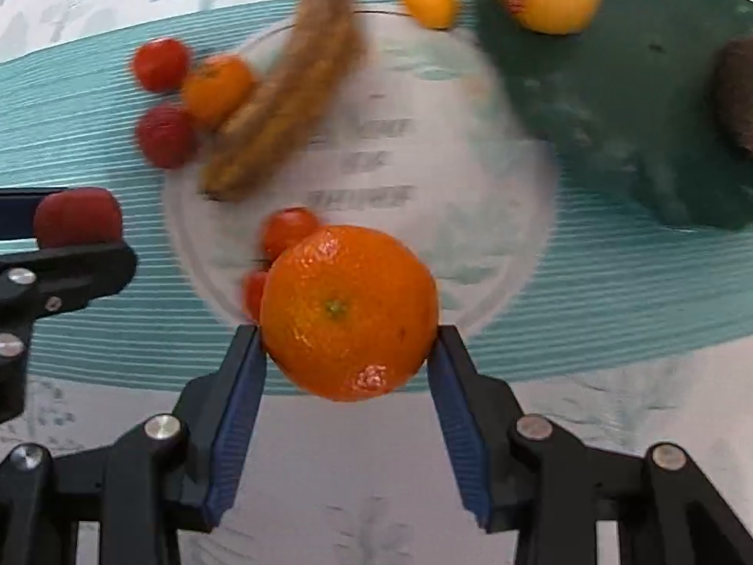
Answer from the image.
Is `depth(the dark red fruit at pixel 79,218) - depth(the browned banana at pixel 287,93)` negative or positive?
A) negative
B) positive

A

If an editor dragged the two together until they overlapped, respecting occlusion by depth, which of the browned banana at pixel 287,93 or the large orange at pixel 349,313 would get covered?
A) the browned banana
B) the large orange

A

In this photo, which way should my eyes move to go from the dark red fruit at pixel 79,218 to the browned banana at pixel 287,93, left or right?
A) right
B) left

A

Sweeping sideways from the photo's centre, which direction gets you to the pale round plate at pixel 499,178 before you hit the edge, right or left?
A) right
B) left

A

